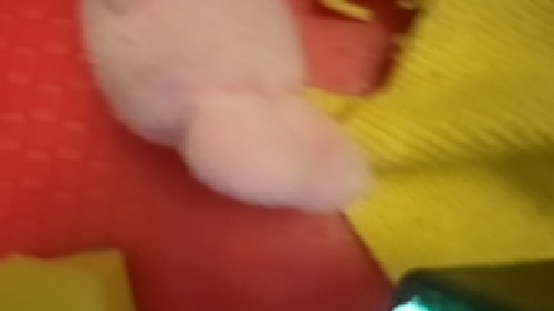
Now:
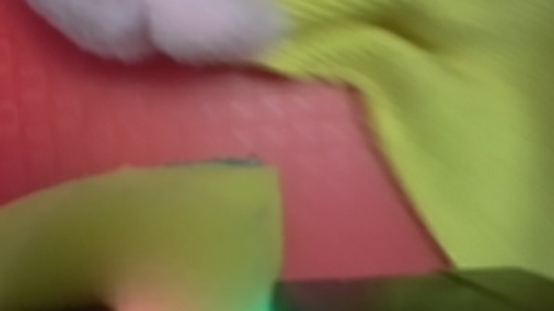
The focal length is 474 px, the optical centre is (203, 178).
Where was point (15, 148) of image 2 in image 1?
[71, 173]
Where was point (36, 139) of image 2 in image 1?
[96, 170]
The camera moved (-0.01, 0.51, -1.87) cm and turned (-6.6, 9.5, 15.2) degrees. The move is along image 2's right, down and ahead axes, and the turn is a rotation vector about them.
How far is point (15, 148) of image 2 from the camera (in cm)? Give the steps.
Match in image 1: (71, 173)
Lens distortion: small
With the camera's turn undone = (71, 173) rotated by (6.6, -9.5, -15.2) degrees = (-22, 165)
Parallax in x = -22 − 15 = -37 px
Pixels from centre = -22 − 203 = -225 px
Depth = (focal length × move right − pixels from centre × move ahead) ÷ parallax = (474 × (-0.01) − (-225) × (-1.87)) ÷ (-37) = (-4.74 − 420.75) ÷ (-37) = -425.49 ÷ (-37) = 11.5 cm
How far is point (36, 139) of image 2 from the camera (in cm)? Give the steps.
Match in image 1: (96, 170)
Lens distortion: small
With the camera's turn undone = (96, 170) rotated by (6.6, -9.5, -15.2) degrees = (4, 155)
Parallax in x = 4 − 36 = -32 px
Pixels from centre = 4 − 203 = -199 px
Depth = (focal length × move right − pixels from centre × move ahead) ÷ parallax = (474 × (-0.01) − (-199) × (-1.87)) ÷ (-32) = (-4.74 − 372.13) ÷ (-32) = -376.87 ÷ (-32) = 11.8 cm
